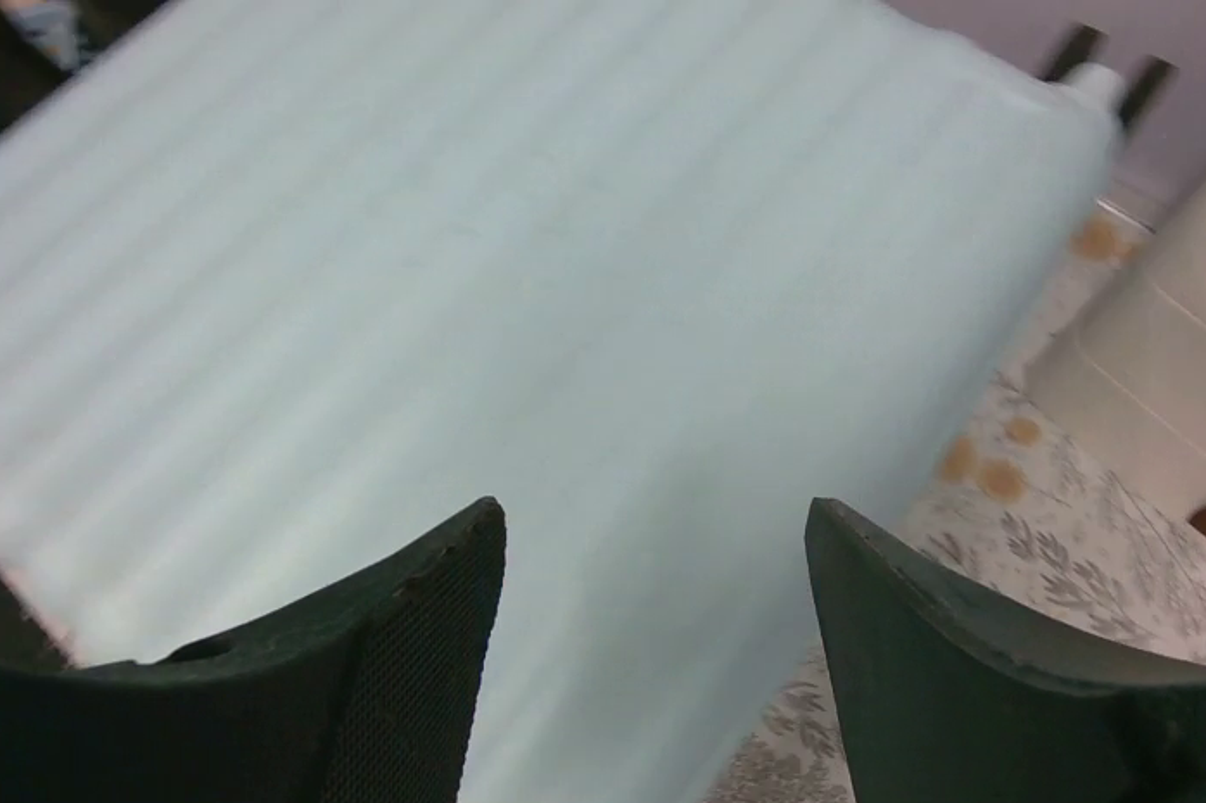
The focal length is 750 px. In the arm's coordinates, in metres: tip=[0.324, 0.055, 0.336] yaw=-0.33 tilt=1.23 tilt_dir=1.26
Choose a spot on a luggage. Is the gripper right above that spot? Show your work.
Luggage: pixel (667, 228)
Going straight down, the gripper lands at: (680, 582)
Error right in the picture: about -0.003 m
Error up in the picture: about 0.130 m
Picture right, in the arm's axes = (cos(yaw), sin(yaw)) = (cos(-0.33), sin(-0.33)) = (0.946, -0.324)
Picture up, in the arm's axes = (-sin(yaw), cos(yaw)) = (0.324, 0.946)
Move = error right * picture right + error up * picture up = -0.003 * (0.946, -0.324) + 0.130 * (0.324, 0.946) = (0.039, 0.124) m
Goal = tip + move = (0.324, 0.055) + (0.039, 0.124) = (0.363, 0.179) m
Distance to move = sqrt(0.039^2 + 0.124^2) = 0.130 m
Lined up (within 0.02 m)? 0.130 >= 0.02, so no
